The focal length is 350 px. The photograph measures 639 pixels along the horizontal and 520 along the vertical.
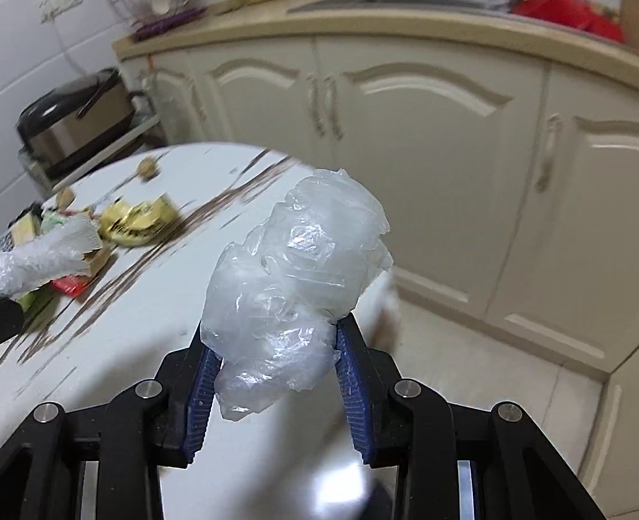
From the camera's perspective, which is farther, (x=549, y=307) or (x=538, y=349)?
(x=538, y=349)

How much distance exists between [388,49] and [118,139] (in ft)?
2.448

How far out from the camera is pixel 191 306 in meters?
0.231

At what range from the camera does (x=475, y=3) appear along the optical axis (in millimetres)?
622

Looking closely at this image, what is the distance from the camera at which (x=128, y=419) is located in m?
0.064

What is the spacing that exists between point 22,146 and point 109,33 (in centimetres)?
47.7

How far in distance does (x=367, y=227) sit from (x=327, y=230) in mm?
15

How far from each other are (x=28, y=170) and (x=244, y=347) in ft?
3.132

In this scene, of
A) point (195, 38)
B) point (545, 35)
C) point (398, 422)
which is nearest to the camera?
point (398, 422)

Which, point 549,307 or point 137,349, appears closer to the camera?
point 137,349

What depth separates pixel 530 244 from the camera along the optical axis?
59.2cm

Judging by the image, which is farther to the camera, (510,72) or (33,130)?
(33,130)

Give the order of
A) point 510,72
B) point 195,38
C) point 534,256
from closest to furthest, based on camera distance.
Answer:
point 510,72
point 534,256
point 195,38

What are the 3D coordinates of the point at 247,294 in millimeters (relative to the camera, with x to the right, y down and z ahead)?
(-22, 10, 104)

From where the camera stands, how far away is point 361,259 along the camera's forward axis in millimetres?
117

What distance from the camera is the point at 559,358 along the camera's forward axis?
74.8 centimetres

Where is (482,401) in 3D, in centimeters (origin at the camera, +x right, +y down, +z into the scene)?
(41.7, 35.5, 76.5)

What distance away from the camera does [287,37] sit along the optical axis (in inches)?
22.38

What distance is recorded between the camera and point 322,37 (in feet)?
1.748

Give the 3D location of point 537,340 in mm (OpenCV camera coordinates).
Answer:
(547, 206, 737)

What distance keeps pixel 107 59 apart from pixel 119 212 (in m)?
0.996

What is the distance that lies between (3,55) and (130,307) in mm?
1052

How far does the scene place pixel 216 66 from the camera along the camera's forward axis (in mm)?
722
